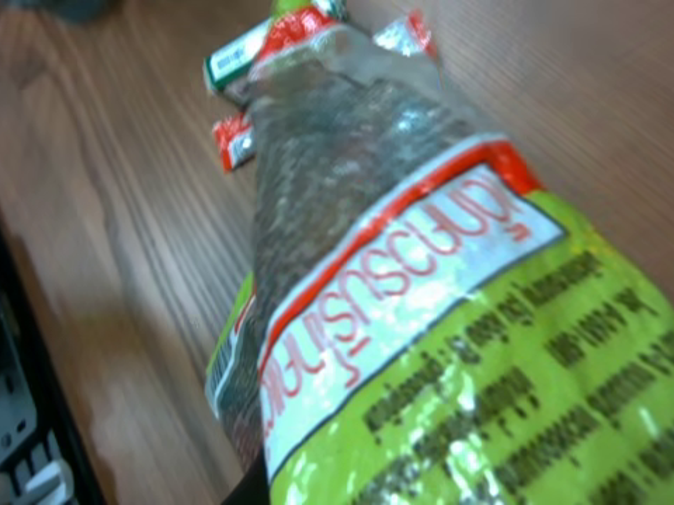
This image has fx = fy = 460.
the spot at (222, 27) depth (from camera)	34.4cm
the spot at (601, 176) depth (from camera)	21.6cm
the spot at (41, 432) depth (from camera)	31.6cm
